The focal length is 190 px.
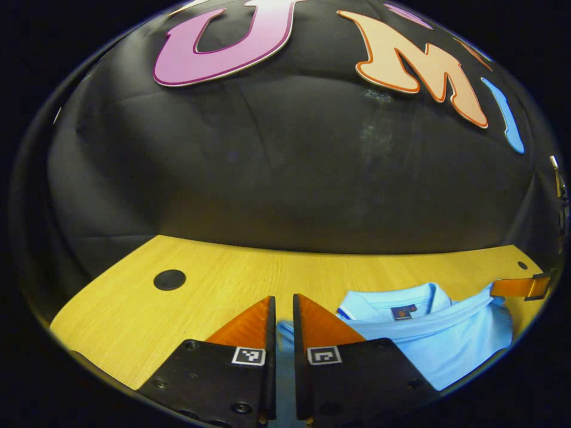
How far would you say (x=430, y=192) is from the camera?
252 millimetres

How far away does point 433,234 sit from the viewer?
27.9cm

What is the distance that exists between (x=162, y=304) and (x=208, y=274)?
8.7cm

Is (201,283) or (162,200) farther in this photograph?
(162,200)

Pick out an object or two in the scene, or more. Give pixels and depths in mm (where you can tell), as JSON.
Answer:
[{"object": "counter", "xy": [215, 279], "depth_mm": 236}, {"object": "light blue shirt", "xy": [441, 339]}]

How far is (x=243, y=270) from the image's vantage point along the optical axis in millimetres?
262

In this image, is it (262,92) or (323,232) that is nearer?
(262,92)

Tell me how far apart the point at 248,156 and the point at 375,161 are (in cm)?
18.3

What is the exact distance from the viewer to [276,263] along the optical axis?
0.284 m

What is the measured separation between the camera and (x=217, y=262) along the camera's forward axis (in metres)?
0.276

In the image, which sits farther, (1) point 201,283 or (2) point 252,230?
(2) point 252,230

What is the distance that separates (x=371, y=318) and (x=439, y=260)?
0.233 m

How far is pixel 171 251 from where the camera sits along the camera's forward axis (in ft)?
0.961

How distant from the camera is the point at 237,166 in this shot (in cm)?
26.3

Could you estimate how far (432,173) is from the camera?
239mm

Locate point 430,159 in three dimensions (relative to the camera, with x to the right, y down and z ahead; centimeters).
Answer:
(23.5, -10.4, 23.1)

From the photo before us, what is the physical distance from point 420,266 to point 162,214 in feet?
1.585

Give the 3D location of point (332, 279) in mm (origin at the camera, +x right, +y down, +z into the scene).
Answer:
(66, 104, 249)
